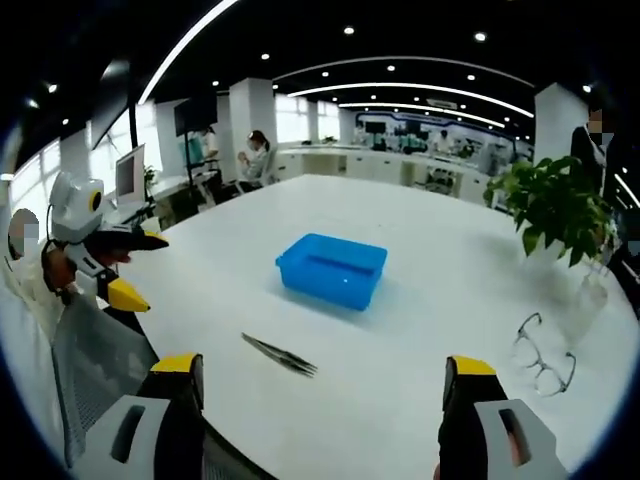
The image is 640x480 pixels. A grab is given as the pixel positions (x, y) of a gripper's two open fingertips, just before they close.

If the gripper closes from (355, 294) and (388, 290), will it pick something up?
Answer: No

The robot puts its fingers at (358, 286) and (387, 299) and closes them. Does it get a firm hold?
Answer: Yes

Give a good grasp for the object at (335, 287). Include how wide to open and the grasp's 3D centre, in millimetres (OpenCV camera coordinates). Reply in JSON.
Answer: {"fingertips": [[359, 281], [393, 288]], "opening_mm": 57, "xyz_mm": [87, 46, 330]}

